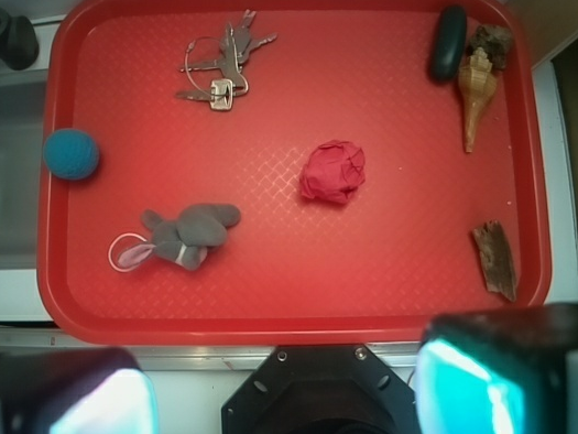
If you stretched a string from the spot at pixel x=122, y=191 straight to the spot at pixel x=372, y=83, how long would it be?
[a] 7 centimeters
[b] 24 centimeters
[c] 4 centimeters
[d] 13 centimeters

b

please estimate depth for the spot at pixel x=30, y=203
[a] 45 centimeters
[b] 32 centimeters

b

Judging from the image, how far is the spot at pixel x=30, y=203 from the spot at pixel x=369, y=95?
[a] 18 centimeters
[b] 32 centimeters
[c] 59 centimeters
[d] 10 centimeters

b

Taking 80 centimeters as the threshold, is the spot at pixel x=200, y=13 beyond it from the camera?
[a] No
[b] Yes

a

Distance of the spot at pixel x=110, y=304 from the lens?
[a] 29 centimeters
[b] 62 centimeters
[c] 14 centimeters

a

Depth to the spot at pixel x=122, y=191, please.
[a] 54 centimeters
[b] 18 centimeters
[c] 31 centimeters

c

